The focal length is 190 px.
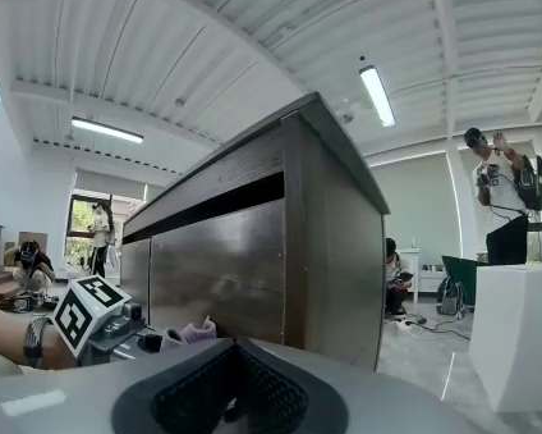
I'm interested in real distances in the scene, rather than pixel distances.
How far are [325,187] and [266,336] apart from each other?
0.145 metres

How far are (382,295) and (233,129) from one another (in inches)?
137.35

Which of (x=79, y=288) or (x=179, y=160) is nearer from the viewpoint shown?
(x=79, y=288)

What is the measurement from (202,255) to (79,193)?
16.312 ft

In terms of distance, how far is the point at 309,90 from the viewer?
8.340 ft

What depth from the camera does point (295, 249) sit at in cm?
14.5

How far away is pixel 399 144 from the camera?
11.271 ft

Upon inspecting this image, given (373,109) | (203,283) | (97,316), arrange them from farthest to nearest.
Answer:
1. (373,109)
2. (203,283)
3. (97,316)

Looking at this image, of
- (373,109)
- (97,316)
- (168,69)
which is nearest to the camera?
(97,316)

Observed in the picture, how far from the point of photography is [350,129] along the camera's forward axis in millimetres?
3393

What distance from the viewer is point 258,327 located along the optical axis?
153 mm

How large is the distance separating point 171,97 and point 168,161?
81.47 inches

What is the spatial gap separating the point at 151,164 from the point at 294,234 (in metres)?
5.121

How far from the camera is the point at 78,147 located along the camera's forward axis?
9.348 ft

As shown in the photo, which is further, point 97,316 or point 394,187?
point 394,187

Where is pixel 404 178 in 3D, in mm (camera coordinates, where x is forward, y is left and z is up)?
(3547, -2632, 797)

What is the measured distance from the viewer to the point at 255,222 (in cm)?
17.6

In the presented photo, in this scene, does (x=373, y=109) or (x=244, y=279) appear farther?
(x=373, y=109)

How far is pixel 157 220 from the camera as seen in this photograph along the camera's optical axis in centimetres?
33.8

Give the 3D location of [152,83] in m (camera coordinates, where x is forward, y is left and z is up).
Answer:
(2.068, 1.489, 1.859)

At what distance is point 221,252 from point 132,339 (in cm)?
16.1

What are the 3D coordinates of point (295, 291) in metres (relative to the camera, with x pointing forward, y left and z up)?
(0.139, -0.020, -0.055)

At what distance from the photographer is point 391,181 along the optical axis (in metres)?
3.675
